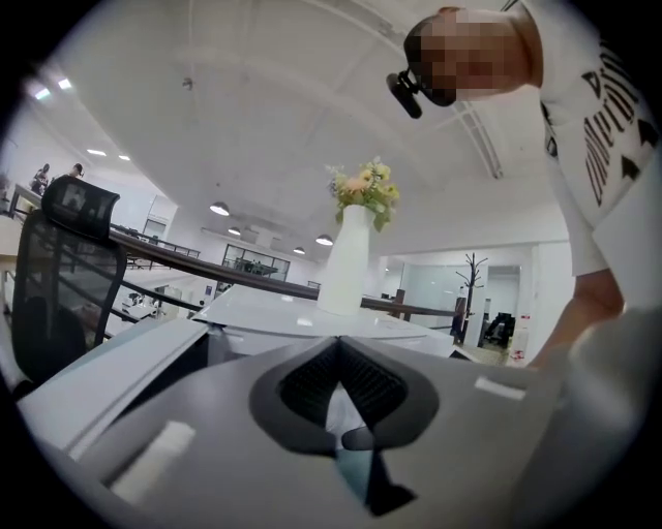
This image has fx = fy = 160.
Prompt: Check: point column 443, row 200 nearer than 5 metres to camera? Reply YES or NO.
Response: YES

Prompt: I'm trying to figure out if point column 352, row 160 or point column 264, row 257 is closer to the camera. Which?
Response: point column 352, row 160

Prompt: How far away does point column 234, row 191 sit from the point where this was shot, in m? Digits only.
Response: 3.87

Prompt: does the camera sit more than 5 metres from point column 323, row 166
Reply YES or NO.
Response: NO

Prompt: Tell me the distance from the camera to point column 264, row 157. Measure in m. Digits only.
Response: 2.77

